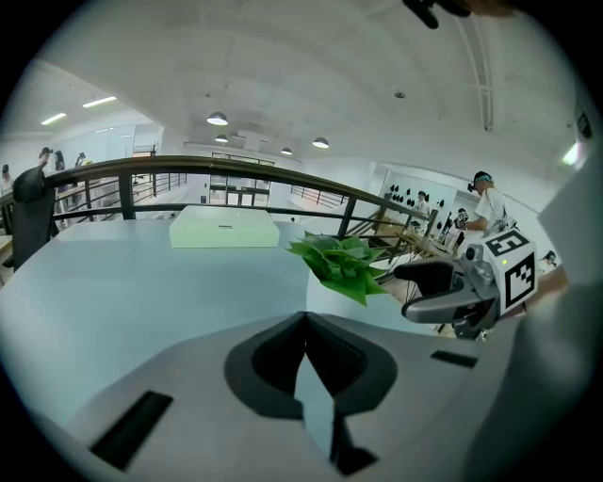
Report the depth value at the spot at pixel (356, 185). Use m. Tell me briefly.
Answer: It's about 4.60 m away.
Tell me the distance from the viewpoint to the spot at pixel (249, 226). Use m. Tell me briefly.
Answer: 0.41 m, roughly.
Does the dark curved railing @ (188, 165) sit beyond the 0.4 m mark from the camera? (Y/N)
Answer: Y
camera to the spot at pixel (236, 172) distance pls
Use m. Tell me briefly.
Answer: The depth is 0.59 m.
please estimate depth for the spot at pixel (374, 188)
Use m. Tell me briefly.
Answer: 4.87 m from the camera.
